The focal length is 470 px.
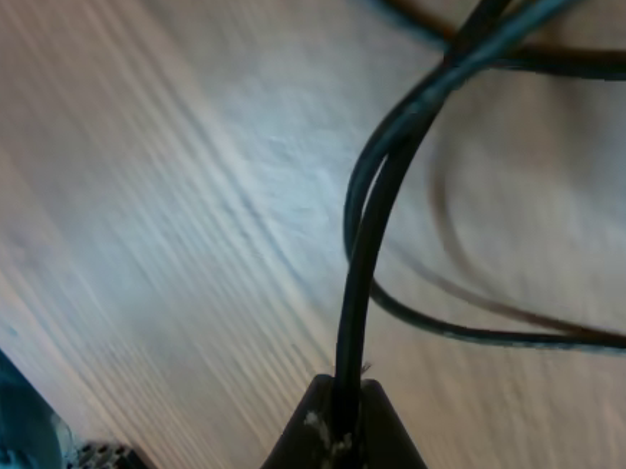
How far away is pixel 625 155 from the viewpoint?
0.109m

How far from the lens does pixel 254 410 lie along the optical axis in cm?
23.9

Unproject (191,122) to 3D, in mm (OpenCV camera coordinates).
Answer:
(-41, -38, 163)

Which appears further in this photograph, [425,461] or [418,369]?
[425,461]

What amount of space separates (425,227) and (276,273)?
0.212ft

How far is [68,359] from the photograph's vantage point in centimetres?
29.8

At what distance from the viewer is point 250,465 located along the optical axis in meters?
0.271

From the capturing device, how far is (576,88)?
0.107m

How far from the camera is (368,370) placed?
188 mm

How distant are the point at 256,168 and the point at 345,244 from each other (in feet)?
0.131

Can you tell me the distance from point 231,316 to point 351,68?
122 millimetres

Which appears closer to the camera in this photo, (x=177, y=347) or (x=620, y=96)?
(x=620, y=96)

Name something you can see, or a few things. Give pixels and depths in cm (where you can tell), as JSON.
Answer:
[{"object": "black cable", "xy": [366, 221]}, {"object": "dark edge strip", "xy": [94, 462], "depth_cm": 32.4}]

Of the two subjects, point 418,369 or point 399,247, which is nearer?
point 399,247

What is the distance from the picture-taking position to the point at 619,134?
0.107 meters

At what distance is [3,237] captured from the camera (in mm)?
255

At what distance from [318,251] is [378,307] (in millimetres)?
30

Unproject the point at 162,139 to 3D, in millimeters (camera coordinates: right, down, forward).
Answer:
(-54, -34, 173)
